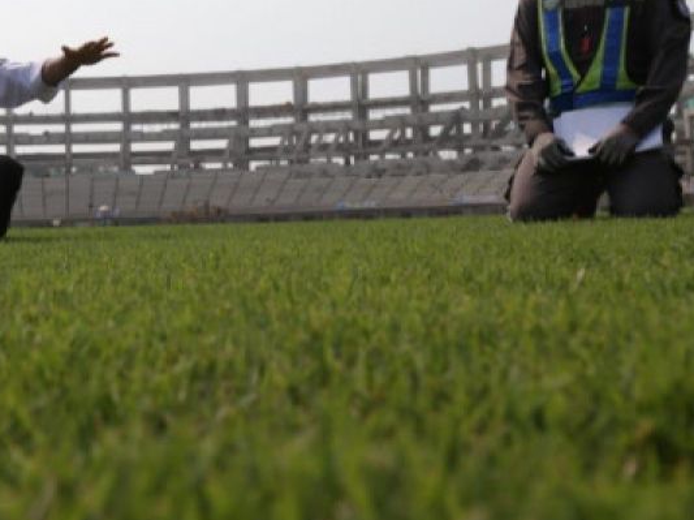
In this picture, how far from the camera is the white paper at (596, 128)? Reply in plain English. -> In this image, the depth of the white paper at (596, 128) is roughly 422.6 centimeters.
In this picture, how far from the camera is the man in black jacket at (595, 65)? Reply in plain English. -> In this image, the depth of the man in black jacket at (595, 65) is roughly 417.6 centimeters.
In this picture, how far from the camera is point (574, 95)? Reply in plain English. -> In this image, the depth of point (574, 95) is roughly 426.3 centimeters.
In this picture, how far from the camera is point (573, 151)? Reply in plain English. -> In this image, the depth of point (573, 151) is roughly 426.7 centimeters.
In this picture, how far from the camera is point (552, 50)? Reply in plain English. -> In this image, the depth of point (552, 50) is roughly 425.1 centimeters.
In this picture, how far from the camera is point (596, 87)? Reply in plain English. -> In this image, the depth of point (596, 87) is roughly 420.3 centimeters.
